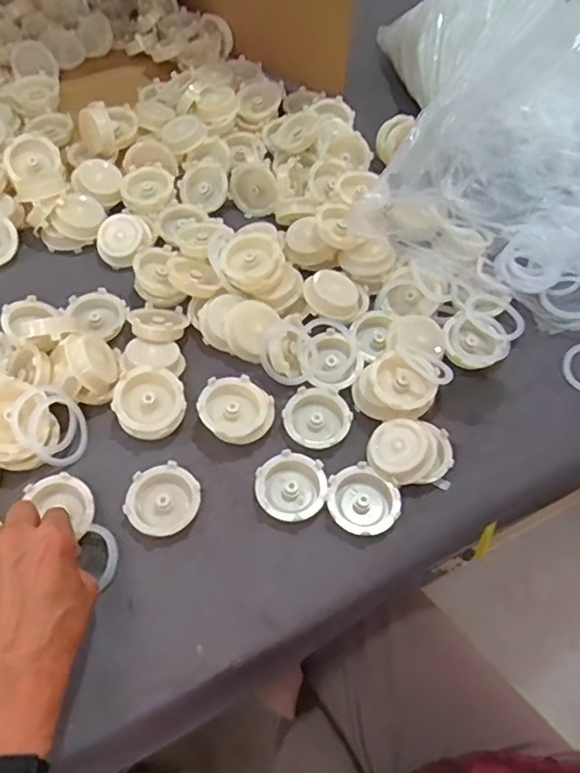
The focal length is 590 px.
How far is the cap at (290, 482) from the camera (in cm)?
49.2
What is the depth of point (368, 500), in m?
0.479
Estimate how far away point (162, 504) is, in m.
0.475
